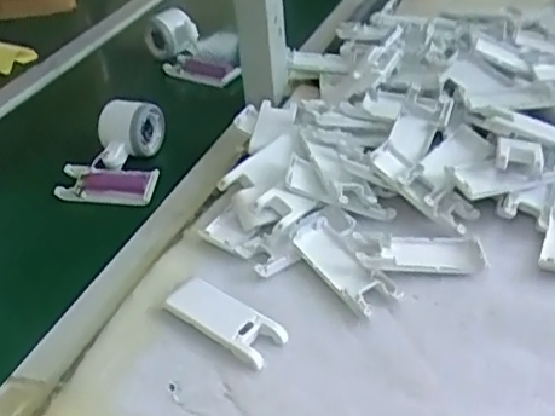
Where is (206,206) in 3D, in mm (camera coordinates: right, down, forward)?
(-68, -2, 654)

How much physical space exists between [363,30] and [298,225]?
14.28 inches

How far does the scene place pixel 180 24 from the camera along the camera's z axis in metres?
0.910

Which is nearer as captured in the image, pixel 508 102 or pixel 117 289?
pixel 117 289

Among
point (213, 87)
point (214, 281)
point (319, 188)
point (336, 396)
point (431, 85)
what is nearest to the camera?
point (336, 396)

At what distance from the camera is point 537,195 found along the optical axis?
61.8cm

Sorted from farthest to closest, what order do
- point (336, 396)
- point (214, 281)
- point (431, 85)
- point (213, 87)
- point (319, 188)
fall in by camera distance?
point (213, 87)
point (431, 85)
point (319, 188)
point (214, 281)
point (336, 396)

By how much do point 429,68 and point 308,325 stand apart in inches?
12.87

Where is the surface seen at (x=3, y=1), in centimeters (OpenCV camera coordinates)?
(-44.2, -33.2, 108.5)

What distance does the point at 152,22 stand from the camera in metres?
0.919

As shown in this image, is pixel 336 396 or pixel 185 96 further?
pixel 185 96

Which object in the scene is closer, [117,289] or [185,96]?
[117,289]

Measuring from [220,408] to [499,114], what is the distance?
378 millimetres

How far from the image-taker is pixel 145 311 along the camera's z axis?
55.1cm

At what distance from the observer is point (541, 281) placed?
0.553 metres

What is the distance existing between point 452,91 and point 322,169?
18.5 centimetres

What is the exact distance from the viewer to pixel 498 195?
24.42 inches

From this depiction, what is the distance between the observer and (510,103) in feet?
2.204

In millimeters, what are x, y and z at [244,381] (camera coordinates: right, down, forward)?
(-24, 126, 500)

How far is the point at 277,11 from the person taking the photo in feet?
2.366

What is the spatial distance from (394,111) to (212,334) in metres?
0.298

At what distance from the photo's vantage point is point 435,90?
0.682m

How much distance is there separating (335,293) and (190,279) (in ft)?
0.386
